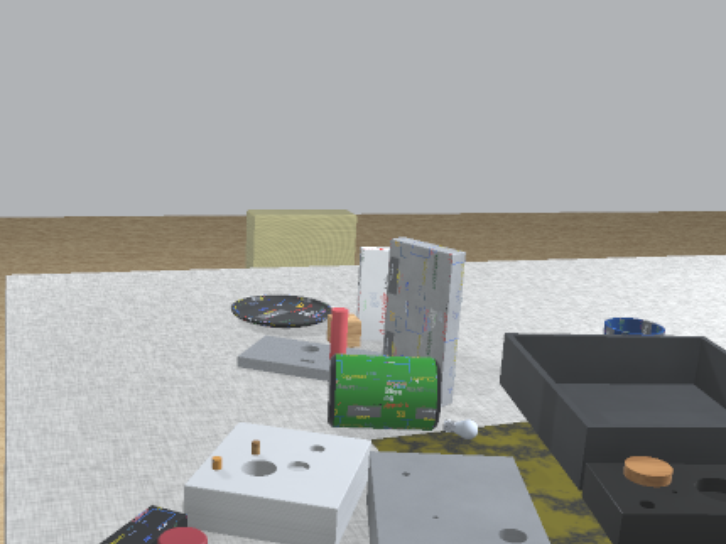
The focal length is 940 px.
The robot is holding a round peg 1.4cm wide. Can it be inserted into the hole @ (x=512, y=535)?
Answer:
Yes
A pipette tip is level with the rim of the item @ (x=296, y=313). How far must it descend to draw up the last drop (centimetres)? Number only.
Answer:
1.0
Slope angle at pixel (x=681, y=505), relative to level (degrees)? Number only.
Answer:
1
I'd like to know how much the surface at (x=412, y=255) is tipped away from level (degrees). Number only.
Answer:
89
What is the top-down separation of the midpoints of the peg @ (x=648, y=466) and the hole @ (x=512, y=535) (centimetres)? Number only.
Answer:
19.5
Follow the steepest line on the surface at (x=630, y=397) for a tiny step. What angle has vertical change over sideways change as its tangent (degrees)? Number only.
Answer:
0
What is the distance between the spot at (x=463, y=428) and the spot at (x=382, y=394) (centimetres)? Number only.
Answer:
9.1
